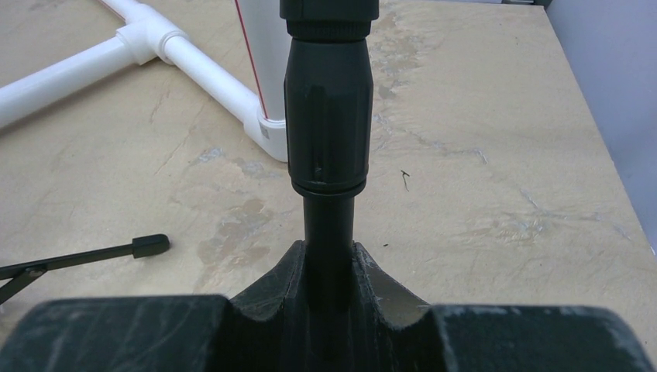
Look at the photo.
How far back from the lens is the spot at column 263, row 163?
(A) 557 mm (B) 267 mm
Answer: B
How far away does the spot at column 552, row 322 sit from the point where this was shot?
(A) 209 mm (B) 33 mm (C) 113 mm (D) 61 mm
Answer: B
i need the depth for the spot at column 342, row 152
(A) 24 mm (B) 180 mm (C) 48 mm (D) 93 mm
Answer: D
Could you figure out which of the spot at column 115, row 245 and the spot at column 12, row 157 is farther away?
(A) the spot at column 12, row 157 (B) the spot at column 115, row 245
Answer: A
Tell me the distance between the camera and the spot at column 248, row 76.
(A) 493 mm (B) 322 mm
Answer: B
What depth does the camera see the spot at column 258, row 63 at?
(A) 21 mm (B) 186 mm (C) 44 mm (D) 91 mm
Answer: B
